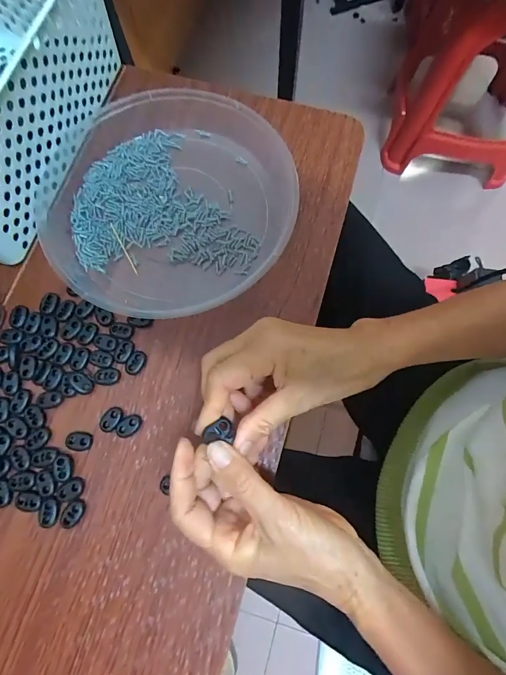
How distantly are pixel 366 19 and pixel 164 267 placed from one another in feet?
4.330

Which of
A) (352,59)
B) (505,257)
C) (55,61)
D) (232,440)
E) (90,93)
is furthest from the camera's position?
(505,257)

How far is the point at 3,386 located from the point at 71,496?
11.4 cm

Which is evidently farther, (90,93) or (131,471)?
(90,93)

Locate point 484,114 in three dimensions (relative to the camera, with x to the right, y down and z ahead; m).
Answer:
(0.697, -0.673, 1.052)

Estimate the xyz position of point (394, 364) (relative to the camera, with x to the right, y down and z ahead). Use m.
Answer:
(0.099, 0.019, 0.248)

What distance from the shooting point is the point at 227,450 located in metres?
0.231

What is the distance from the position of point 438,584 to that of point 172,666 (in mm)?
207

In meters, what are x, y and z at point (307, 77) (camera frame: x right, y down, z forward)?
(0.191, -0.913, 1.231)

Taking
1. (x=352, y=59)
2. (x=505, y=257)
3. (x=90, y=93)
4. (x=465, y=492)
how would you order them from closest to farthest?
1. (x=465, y=492)
2. (x=90, y=93)
3. (x=352, y=59)
4. (x=505, y=257)

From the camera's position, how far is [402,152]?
36.18 inches

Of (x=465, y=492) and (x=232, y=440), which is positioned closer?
(x=232, y=440)

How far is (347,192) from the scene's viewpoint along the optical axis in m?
0.370

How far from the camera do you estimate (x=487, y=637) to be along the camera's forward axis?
0.254 meters

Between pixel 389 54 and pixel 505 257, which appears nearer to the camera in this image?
pixel 389 54

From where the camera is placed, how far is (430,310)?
0.288 meters

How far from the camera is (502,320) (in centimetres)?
27.7

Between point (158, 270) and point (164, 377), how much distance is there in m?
0.103

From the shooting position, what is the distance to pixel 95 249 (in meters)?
0.345

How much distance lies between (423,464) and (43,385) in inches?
13.30

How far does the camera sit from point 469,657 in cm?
24.1

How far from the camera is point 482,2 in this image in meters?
0.583

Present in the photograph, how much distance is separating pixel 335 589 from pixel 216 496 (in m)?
0.092
